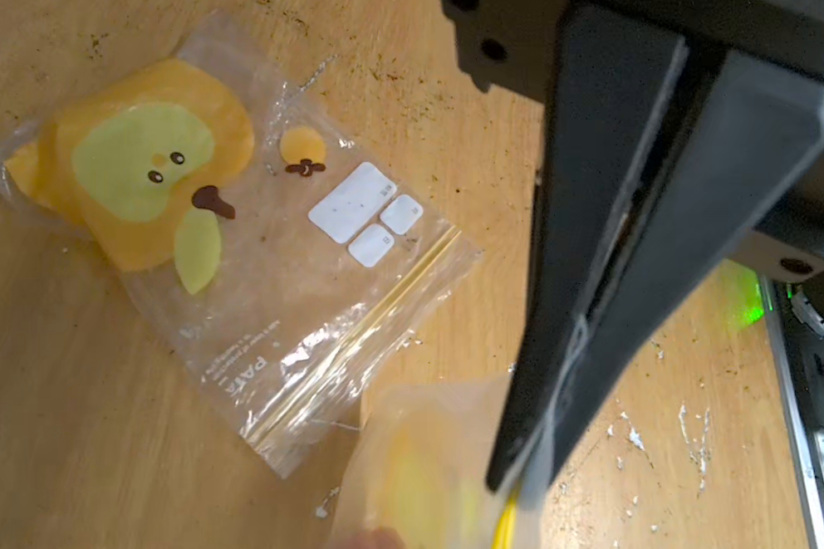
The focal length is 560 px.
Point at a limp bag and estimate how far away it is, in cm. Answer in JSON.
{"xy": [283, 259], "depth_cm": 32.3}
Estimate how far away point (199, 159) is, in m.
0.318
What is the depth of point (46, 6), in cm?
34.2
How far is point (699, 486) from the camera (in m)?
0.350
